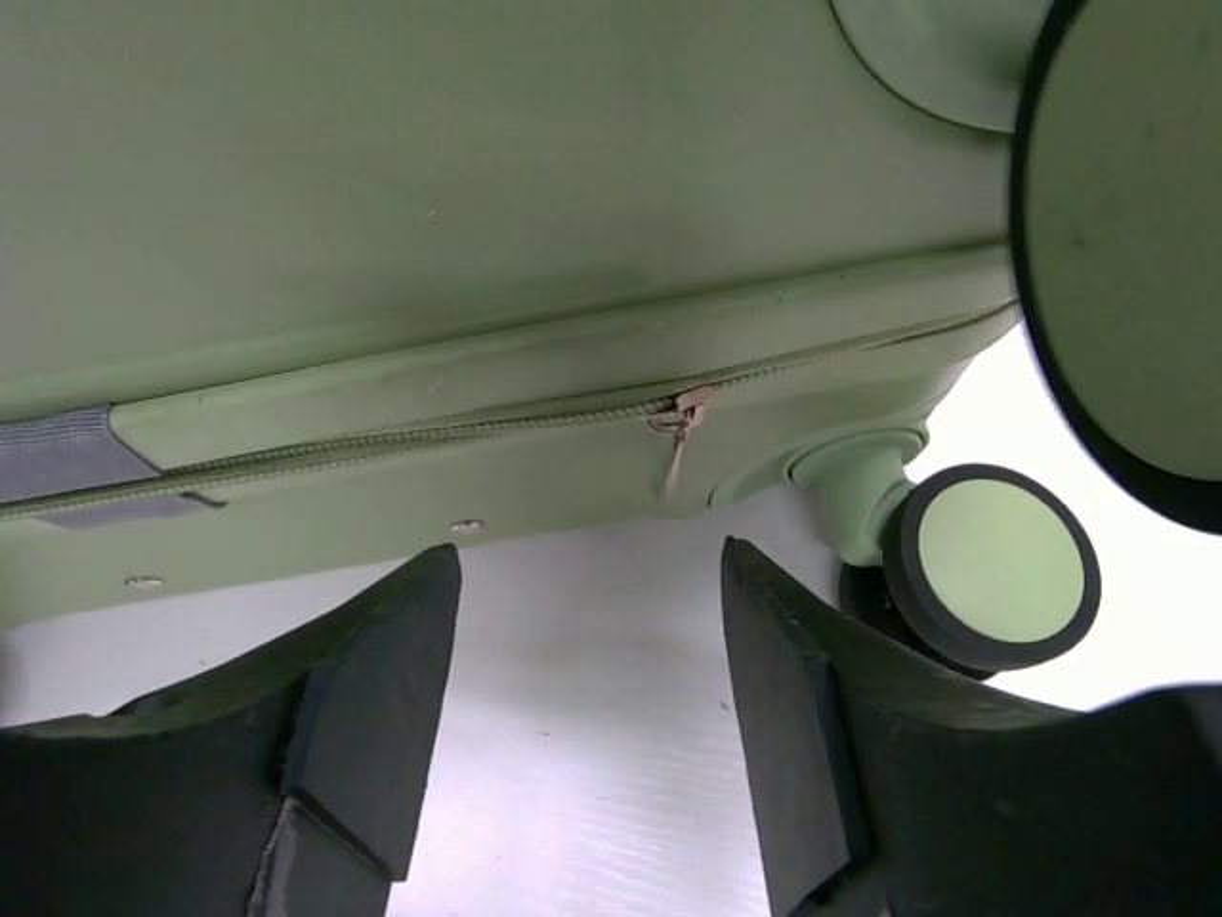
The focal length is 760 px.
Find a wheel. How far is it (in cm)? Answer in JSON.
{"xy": [990, 564], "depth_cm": 20.7}
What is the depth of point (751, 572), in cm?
12.8
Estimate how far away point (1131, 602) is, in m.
0.234
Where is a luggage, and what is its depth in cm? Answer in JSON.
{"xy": [291, 392], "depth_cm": 13.2}
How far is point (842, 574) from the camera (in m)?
0.243
